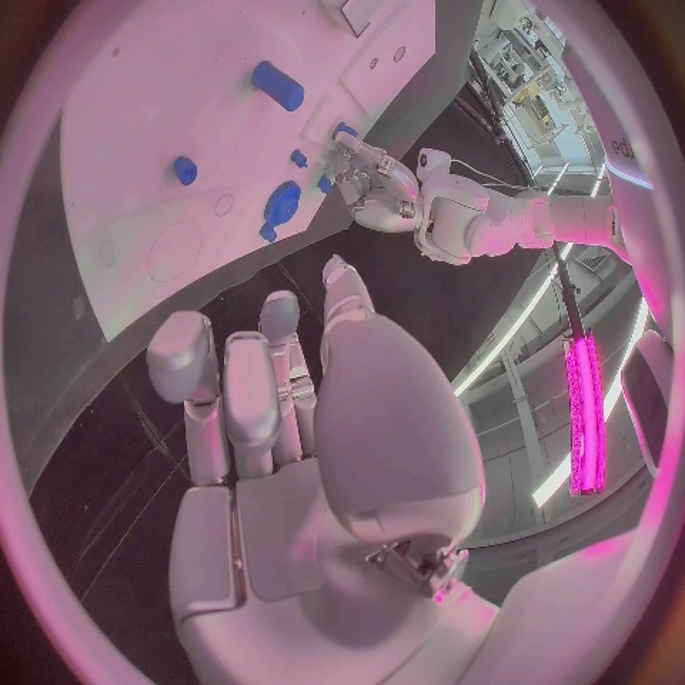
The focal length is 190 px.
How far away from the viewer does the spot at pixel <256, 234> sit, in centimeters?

It's 25.4 cm away.

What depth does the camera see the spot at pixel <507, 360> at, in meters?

Roughly 1.841 m from the viewpoint.

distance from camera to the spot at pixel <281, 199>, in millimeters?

Roughly 219 mm.

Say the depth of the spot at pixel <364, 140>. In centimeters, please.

Its depth is about 27.4 cm.

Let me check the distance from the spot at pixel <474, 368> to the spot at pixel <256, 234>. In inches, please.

approx 100.6 in

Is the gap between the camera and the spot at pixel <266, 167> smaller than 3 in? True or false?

false

